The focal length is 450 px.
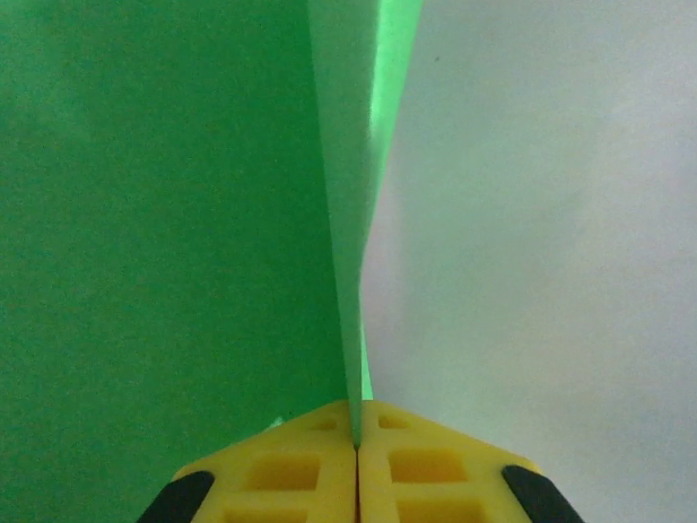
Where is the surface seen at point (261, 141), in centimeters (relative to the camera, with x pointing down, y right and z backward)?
(-3.1, -2.2, -11.4)

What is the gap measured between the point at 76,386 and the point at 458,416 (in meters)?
0.116

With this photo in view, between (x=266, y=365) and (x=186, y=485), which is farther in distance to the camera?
(x=266, y=365)

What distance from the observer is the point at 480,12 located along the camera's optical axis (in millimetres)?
93

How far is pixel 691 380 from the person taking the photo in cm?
8.0

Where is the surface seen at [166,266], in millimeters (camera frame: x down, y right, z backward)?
(1, -52, -126)

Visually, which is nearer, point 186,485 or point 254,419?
point 186,485

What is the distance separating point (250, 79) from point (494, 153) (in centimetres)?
6.3

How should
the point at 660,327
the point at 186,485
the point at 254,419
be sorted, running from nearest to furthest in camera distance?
1. the point at 186,485
2. the point at 660,327
3. the point at 254,419

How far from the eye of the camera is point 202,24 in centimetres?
11.1

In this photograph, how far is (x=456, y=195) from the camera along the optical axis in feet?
0.341

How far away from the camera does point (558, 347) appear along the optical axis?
9.4cm

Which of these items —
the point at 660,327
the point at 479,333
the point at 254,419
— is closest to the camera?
the point at 660,327

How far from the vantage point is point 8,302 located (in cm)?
13.7

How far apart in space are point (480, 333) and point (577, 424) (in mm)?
27

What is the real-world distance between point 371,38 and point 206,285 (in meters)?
0.077

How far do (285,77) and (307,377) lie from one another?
79mm

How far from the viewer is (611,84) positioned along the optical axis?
80 mm

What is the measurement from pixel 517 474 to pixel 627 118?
0.212ft

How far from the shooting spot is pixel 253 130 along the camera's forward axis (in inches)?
4.49

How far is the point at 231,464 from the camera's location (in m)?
0.066

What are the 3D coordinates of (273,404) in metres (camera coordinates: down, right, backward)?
(0.041, -0.021, -0.127)

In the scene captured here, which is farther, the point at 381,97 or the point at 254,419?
the point at 254,419
